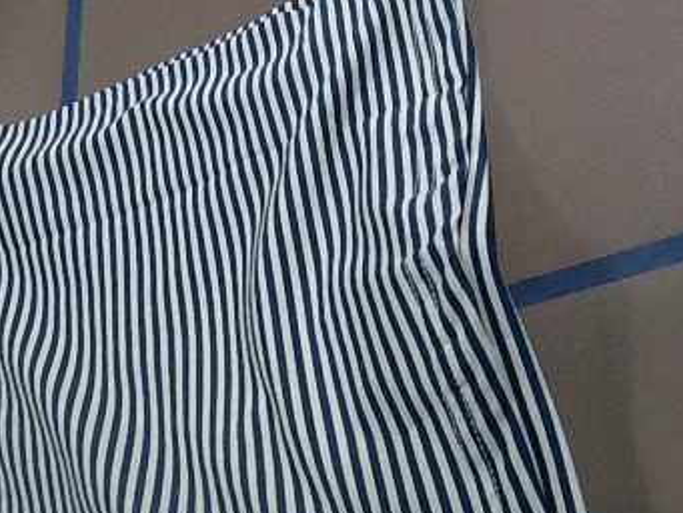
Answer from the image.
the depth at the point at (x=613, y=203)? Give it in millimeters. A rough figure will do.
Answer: About 308 mm.
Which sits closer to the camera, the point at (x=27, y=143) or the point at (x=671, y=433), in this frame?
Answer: The point at (x=671, y=433).
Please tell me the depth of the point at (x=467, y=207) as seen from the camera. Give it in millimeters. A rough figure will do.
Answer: About 319 mm from the camera.
